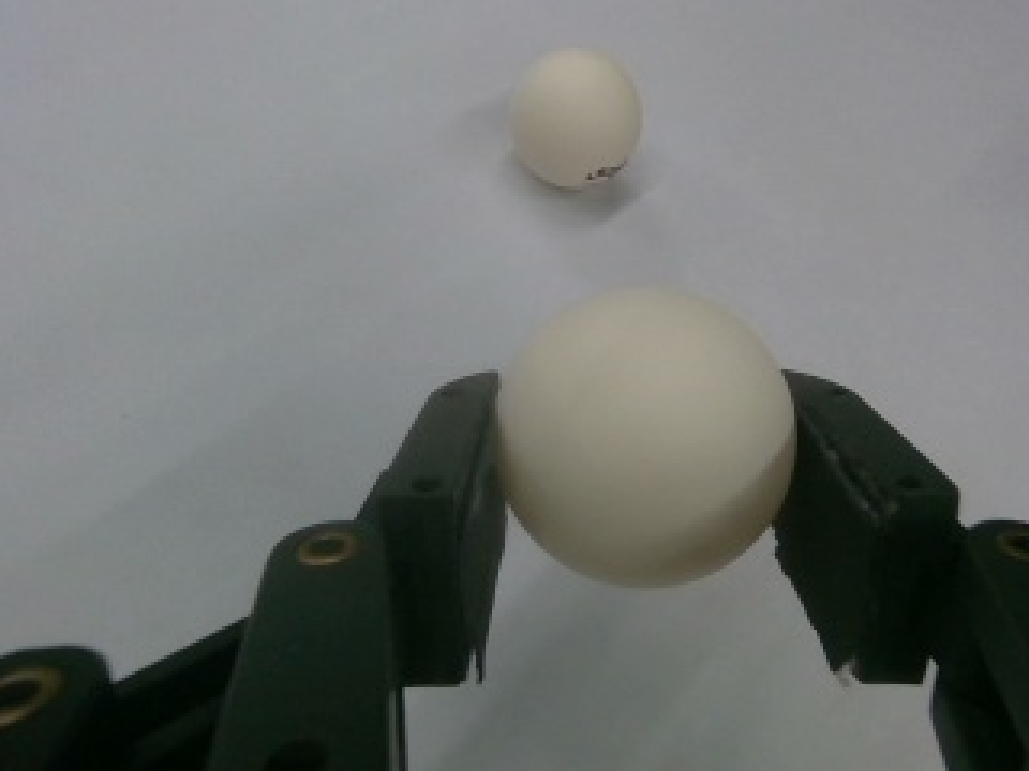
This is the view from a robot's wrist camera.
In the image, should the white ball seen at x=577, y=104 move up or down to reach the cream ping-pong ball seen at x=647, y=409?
Down
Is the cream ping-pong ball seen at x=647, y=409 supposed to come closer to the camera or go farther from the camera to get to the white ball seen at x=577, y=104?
Farther
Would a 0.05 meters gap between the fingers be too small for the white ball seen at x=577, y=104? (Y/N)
N
